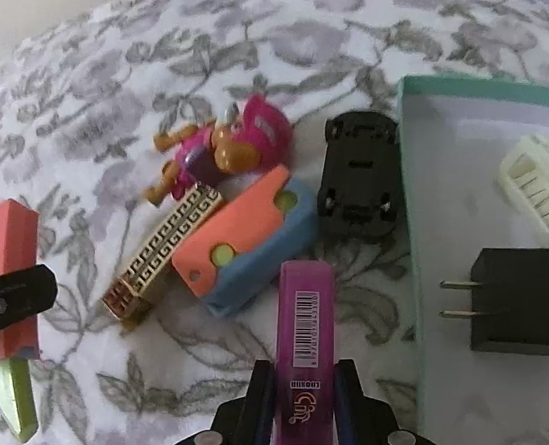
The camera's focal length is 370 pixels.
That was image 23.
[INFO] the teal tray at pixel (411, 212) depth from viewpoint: 13.7cm
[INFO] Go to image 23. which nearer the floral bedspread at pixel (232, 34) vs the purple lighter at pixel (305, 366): The purple lighter
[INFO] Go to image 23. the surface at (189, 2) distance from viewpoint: 34.6cm
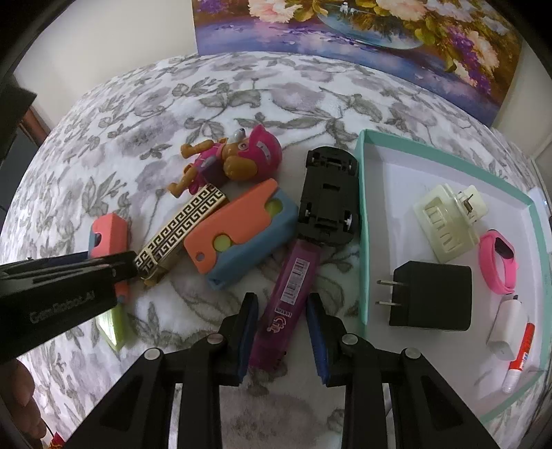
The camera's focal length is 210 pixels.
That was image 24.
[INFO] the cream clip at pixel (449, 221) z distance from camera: 11.1cm
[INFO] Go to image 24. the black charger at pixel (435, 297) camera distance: 9.3cm
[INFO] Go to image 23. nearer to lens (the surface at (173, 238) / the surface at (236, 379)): The surface at (236, 379)
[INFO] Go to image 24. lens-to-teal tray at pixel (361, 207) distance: 12.0cm
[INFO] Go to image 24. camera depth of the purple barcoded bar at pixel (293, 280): 12.0cm
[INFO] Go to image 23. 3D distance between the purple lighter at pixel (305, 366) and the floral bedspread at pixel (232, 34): 27.2cm
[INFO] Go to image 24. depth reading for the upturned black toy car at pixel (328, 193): 12.2cm
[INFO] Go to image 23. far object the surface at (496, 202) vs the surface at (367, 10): The surface at (367, 10)
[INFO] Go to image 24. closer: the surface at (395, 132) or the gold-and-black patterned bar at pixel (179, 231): The gold-and-black patterned bar at pixel (179, 231)
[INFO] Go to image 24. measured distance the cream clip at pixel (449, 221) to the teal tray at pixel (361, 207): 6.8cm
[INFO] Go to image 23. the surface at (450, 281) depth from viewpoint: 13.3cm
